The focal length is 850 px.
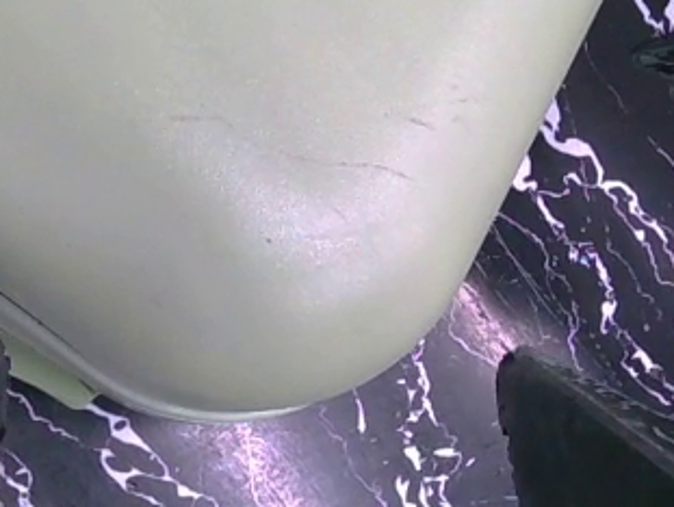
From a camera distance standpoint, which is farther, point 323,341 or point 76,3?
point 323,341

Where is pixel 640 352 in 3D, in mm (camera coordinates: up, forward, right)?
(-62, 549, 189)

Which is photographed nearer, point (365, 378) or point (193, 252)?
point (193, 252)

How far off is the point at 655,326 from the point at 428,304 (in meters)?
0.343

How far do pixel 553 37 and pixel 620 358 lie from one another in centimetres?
31.0

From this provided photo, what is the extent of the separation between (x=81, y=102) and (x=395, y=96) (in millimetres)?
90

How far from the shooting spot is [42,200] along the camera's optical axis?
0.717 ft

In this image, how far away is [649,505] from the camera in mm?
96

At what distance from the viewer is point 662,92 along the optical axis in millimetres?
591

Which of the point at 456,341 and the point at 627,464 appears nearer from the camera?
the point at 627,464

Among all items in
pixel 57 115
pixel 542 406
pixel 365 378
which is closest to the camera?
pixel 542 406

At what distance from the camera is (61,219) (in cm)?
22.0

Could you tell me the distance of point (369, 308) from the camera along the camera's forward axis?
0.249 metres

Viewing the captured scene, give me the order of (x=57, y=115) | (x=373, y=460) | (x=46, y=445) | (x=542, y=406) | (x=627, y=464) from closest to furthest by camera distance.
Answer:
(x=627, y=464) → (x=542, y=406) → (x=57, y=115) → (x=46, y=445) → (x=373, y=460)

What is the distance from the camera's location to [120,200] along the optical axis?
22.2cm

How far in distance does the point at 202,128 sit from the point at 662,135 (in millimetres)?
439

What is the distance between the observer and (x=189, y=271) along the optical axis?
0.759 feet

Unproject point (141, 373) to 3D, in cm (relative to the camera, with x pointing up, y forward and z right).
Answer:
(-3.7, 25.2, -5.9)

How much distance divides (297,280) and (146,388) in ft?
0.205

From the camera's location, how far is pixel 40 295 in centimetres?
23.2

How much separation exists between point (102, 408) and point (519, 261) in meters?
0.263

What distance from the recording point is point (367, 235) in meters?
0.244

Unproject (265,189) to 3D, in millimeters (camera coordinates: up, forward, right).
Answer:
(18, 234, -20)
